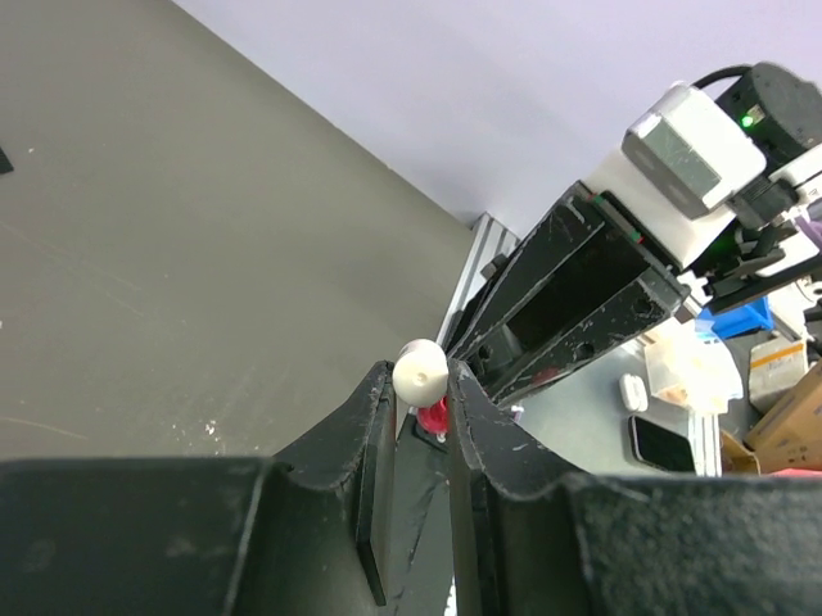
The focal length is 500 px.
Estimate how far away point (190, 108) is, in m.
0.617
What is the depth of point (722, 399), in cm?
87.5
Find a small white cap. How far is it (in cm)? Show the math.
Position in the image: (420, 368)
Endpoints: (393, 373), (447, 373)
Size in pixels = 447 - 393 = 54 px
Actual size ≈ 1.4 cm
Distance from the camera = focal length * actual size / size in pixels = 500 * 1.4 / 54 = 13.0 cm
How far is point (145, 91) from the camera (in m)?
0.591
